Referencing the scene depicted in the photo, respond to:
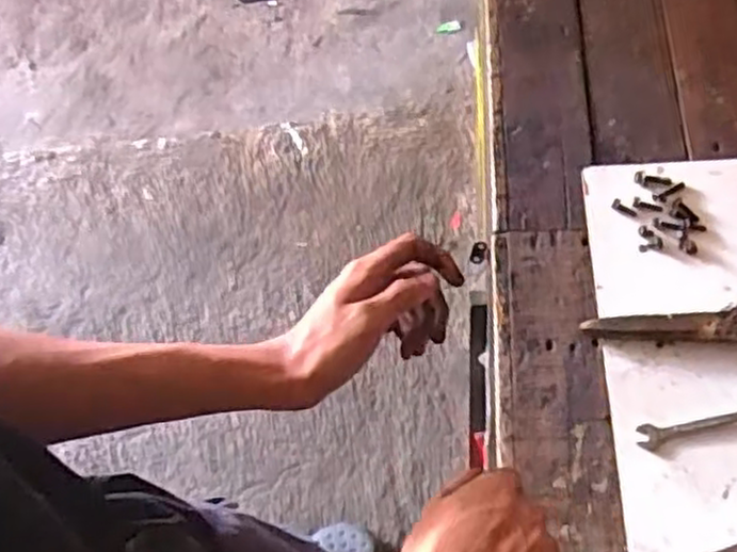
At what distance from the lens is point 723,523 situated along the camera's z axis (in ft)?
2.194

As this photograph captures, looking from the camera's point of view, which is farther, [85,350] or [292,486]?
[292,486]

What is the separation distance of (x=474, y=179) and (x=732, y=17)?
27.22 inches

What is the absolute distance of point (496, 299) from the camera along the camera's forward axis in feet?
2.579

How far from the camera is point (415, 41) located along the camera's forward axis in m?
1.850

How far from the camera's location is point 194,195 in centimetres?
161.6

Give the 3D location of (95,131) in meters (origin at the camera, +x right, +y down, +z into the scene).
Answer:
(-0.628, -0.334, 1.801)

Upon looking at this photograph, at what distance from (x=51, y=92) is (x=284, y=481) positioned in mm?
1152

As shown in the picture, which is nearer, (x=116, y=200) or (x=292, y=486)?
(x=292, y=486)

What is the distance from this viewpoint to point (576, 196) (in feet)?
2.664

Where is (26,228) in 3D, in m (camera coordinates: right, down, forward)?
(-0.702, -0.100, 1.629)

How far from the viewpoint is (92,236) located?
1.597 meters

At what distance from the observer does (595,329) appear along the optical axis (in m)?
0.737

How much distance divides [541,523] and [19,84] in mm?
1844

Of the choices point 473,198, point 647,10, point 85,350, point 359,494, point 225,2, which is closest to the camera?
point 85,350

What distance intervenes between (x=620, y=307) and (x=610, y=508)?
0.594 ft

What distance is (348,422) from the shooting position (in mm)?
1424

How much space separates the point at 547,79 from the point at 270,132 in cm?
87.6

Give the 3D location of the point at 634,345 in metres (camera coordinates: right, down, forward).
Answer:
(0.248, 0.064, 0.729)

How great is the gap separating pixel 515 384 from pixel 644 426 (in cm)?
12.0

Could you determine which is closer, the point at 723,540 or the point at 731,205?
the point at 723,540

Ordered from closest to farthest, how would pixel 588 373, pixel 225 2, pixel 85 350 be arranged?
pixel 85 350 → pixel 588 373 → pixel 225 2

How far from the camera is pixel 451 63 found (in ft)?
5.651
